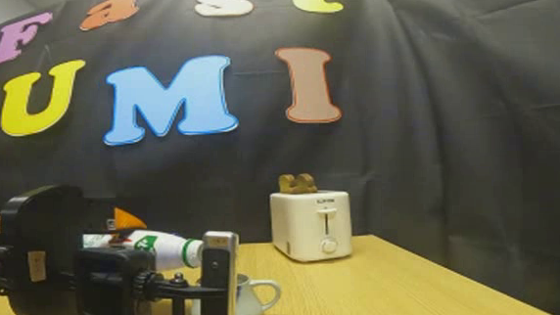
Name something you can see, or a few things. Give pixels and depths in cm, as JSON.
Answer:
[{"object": "teapot", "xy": [253, 299], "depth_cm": 29.2}]

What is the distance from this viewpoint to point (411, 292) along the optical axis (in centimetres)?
34.8

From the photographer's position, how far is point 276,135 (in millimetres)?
754

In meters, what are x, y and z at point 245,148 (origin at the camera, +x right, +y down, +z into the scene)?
(-0.085, -0.027, 0.739)

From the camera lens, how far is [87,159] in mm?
677

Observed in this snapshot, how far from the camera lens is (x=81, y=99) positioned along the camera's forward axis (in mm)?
697

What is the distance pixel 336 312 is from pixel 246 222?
445 mm

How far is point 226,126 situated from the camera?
0.739 m

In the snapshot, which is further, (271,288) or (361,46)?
(361,46)

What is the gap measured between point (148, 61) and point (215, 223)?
0.554 meters

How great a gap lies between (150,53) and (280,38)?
36.9 cm

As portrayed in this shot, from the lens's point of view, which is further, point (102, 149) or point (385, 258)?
point (102, 149)

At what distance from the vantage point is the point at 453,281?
371mm

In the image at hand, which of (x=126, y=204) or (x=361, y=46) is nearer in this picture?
(x=126, y=204)

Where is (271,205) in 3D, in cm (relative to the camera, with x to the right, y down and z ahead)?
(-2.0, 13.1, 70.5)

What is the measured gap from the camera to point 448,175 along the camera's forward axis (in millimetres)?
687

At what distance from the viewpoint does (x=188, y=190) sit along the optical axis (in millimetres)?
706

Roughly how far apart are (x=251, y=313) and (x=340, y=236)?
30.7 cm
